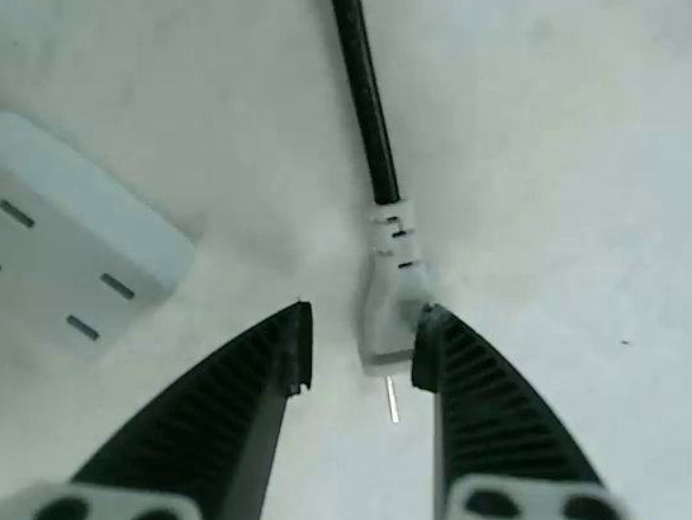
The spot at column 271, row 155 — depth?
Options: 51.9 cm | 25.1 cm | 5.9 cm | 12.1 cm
12.1 cm
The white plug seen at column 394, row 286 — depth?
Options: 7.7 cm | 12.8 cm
12.8 cm
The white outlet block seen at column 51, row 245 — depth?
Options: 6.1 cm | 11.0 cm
11.0 cm
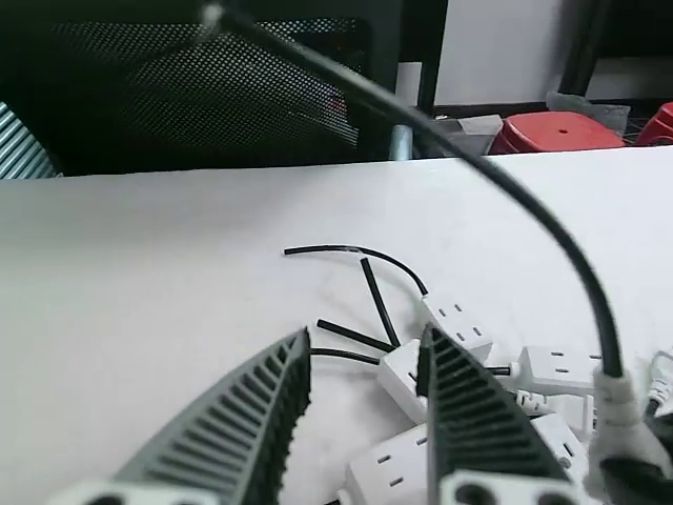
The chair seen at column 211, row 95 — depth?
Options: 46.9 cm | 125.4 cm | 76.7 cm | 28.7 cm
46.9 cm
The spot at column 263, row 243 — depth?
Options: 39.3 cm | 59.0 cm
39.3 cm
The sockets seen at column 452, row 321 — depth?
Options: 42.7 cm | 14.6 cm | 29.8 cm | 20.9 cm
29.8 cm
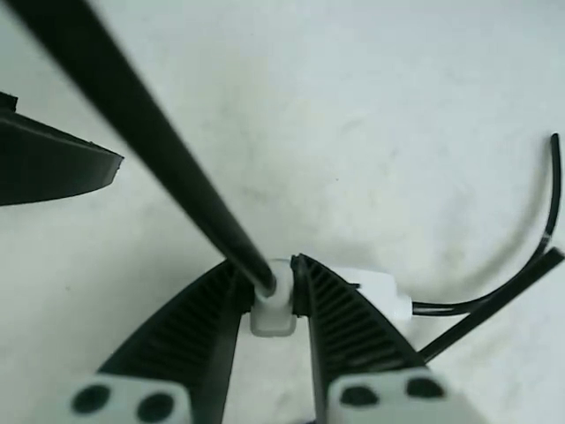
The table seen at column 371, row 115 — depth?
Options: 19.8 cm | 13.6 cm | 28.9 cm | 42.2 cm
19.8 cm
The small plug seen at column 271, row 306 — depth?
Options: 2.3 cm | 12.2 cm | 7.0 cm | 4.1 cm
12.2 cm
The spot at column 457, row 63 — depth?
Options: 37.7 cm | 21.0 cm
21.0 cm
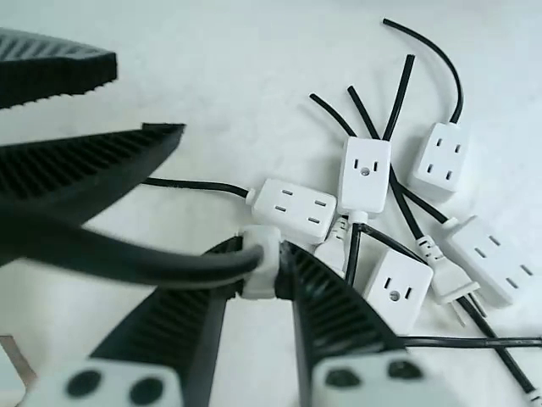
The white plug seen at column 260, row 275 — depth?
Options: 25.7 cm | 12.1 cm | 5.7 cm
12.1 cm
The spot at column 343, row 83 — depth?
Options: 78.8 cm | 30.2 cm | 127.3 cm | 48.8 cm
30.2 cm
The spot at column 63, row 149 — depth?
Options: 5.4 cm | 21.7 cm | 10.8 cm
10.8 cm
